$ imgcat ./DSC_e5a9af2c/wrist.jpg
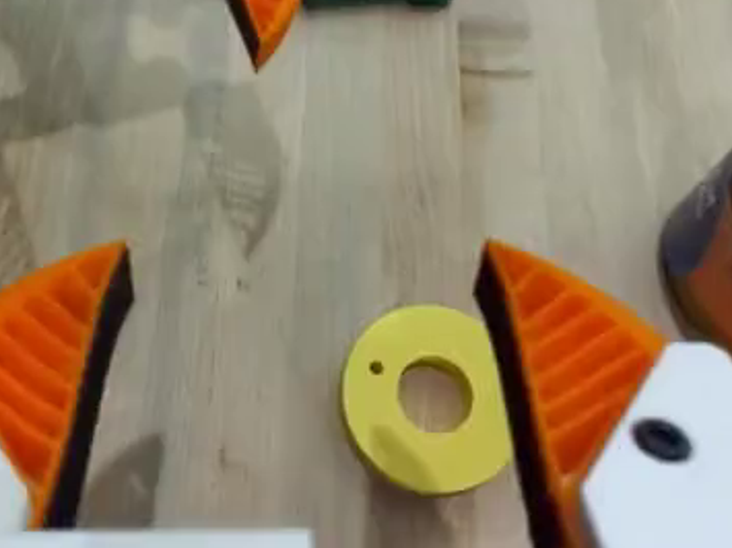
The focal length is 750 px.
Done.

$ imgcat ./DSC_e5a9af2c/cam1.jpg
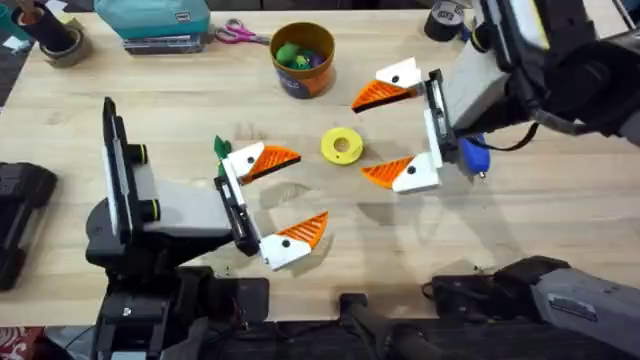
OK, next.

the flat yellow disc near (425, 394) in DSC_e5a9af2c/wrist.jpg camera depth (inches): 14.8
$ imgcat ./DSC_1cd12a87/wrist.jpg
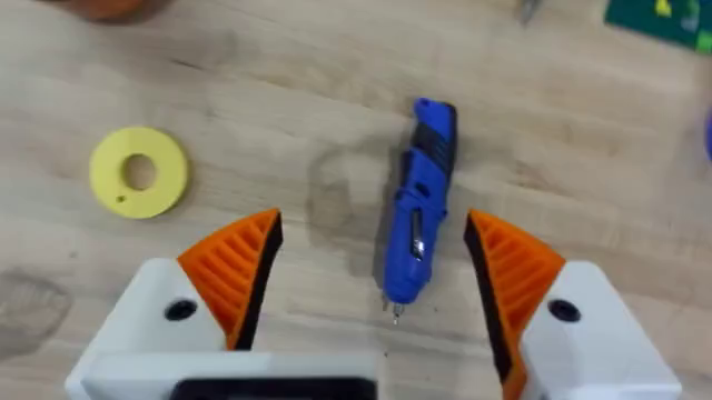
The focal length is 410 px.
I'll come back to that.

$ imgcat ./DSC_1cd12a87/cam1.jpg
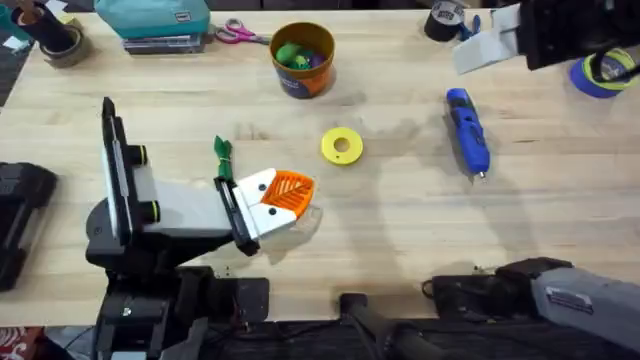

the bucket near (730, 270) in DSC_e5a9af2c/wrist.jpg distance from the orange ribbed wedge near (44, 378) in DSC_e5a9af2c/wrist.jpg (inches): 12.9
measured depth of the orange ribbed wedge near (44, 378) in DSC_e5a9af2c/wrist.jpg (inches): 5.2
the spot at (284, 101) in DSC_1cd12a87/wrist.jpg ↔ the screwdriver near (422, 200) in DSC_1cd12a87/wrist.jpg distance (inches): 6.8
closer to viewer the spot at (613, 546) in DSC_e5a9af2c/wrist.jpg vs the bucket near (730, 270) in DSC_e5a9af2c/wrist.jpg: spot at (613, 546) in DSC_e5a9af2c/wrist.jpg
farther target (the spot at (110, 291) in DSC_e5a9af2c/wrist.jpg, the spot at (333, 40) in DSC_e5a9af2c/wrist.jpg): spot at (333, 40) in DSC_e5a9af2c/wrist.jpg
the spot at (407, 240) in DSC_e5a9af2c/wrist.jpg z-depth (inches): 16.0
